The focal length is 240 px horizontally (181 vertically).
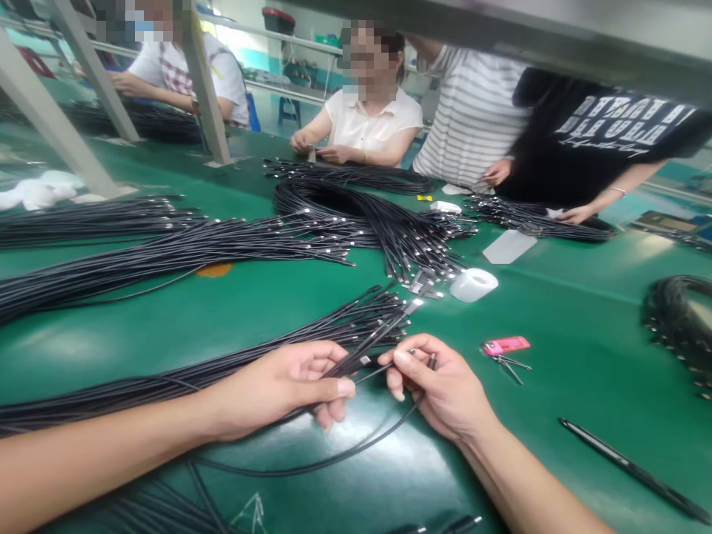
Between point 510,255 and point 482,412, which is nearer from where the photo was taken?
point 482,412

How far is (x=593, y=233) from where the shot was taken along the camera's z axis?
757 millimetres

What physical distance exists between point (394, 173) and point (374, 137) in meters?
0.238

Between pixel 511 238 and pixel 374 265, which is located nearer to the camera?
pixel 374 265

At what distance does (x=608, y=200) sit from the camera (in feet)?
2.438

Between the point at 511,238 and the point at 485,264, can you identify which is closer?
the point at 511,238

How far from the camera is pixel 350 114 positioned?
3.096 ft

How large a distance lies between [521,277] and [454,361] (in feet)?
1.486

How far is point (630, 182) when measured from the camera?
742mm

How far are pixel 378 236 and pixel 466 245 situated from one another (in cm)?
27.7

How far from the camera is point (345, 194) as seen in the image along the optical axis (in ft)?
1.874

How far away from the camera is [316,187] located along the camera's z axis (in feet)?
1.927

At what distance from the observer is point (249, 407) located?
170mm

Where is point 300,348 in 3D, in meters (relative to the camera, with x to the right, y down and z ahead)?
(-0.054, 0.105, 0.231)

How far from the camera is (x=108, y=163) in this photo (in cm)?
57.1

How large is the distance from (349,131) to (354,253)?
34.41 inches

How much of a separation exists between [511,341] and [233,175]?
2.664 feet

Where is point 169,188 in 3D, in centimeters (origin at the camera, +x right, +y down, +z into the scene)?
(-41.3, -23.0, 53.9)

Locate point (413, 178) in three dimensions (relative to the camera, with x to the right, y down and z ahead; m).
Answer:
(0.216, -0.438, 0.874)

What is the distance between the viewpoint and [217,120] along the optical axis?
1.937ft

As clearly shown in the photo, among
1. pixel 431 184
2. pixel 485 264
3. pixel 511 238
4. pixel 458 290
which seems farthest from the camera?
pixel 431 184

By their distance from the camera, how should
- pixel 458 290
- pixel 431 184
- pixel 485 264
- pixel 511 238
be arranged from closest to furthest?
pixel 458 290 < pixel 511 238 < pixel 485 264 < pixel 431 184

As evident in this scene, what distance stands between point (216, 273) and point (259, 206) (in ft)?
0.902
